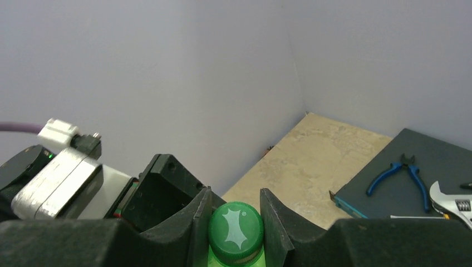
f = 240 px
[request] How close are the fingertips to the green bottle, distance-wise?
[reply] 3.6 centimetres
